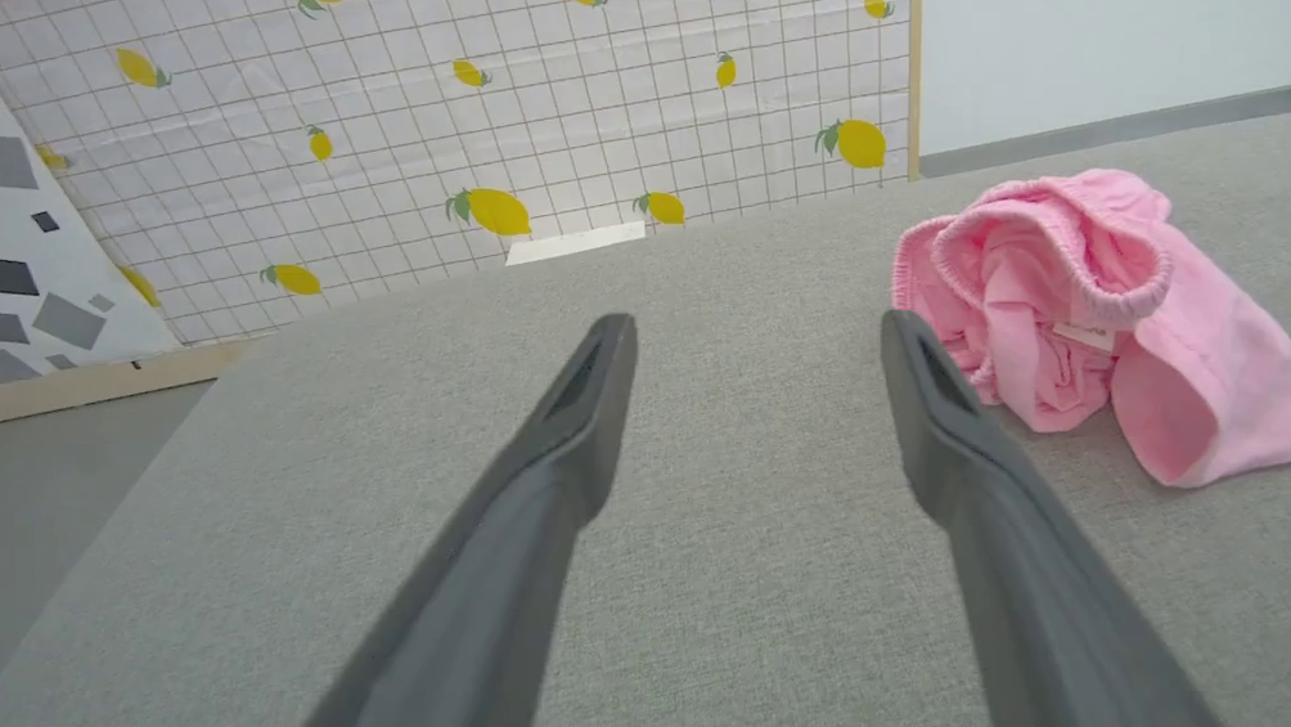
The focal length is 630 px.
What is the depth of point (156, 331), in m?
1.002
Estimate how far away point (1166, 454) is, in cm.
25.0
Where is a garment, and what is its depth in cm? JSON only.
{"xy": [1079, 308], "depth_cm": 23.6}
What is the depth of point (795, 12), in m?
0.913
